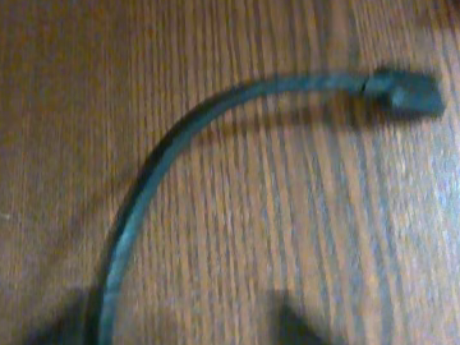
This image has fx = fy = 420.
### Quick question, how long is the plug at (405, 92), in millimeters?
25 millimeters

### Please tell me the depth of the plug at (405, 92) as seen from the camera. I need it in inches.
5 inches

